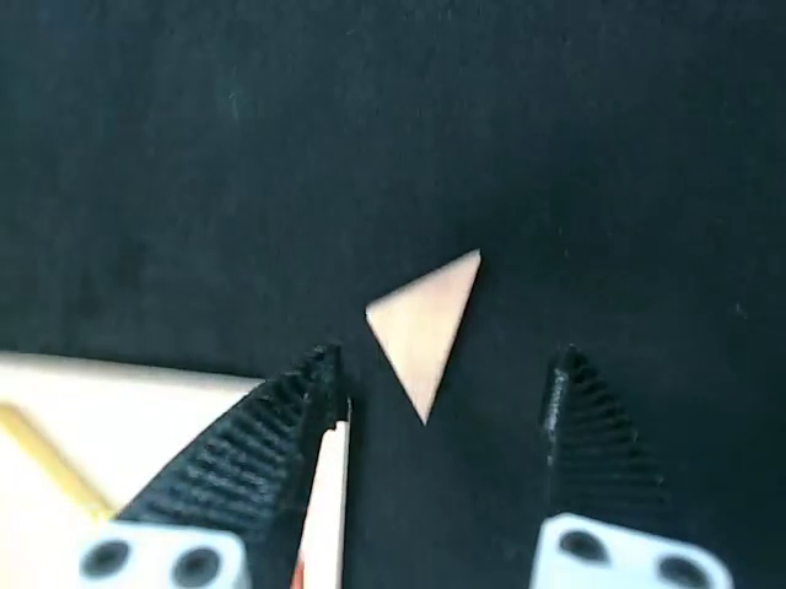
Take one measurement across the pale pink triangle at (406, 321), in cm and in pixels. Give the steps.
Real span: about 2.7 cm
Opposite edges: (366, 308), (454, 338)
Span in pixels = sqrt((454 - 366)^2 + (338 - 308)^2) = 93 px
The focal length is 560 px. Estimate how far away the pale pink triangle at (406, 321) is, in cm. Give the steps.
Distance = focal length * real span / span in pixels = 560 * 2.7 / 93 = 16.3 cm
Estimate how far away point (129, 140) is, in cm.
15.9
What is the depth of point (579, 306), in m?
0.156
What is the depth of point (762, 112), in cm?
14.2
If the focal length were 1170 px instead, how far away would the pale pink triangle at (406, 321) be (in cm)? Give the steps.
Distance = focal length * real span / span in pixels = 1170 * 2.7 / 93 = 34.0 cm
